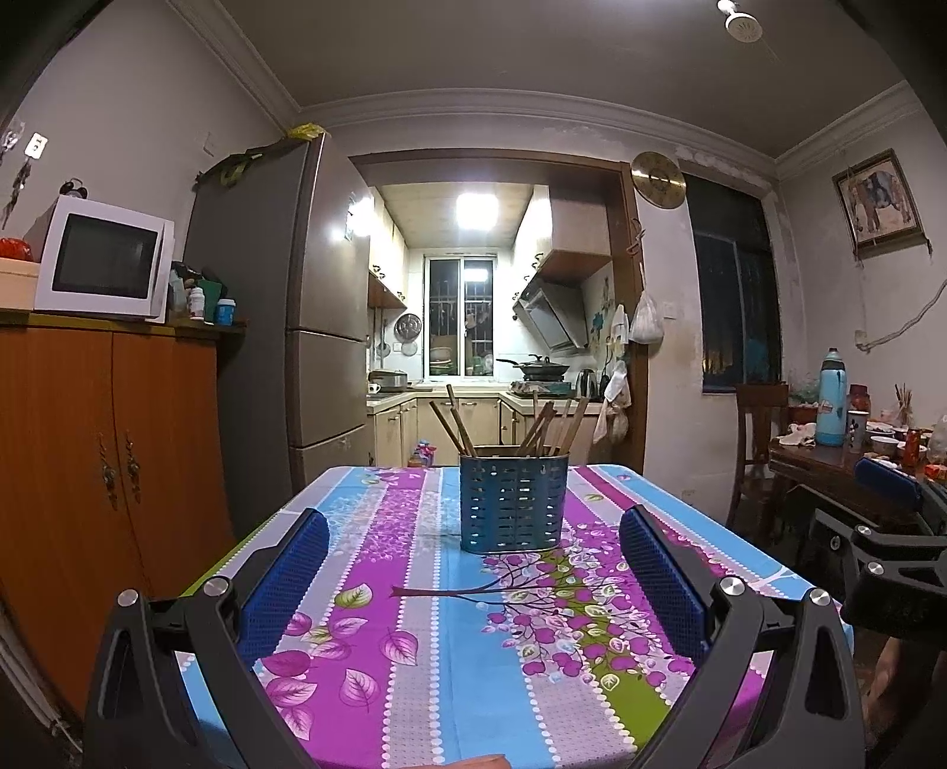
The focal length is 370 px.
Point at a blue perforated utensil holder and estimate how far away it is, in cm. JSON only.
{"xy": [511, 497], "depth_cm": 47.2}
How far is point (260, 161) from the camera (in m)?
0.94
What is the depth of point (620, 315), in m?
1.73
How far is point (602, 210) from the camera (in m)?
1.84
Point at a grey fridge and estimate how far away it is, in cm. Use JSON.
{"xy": [271, 220], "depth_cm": 94.7}
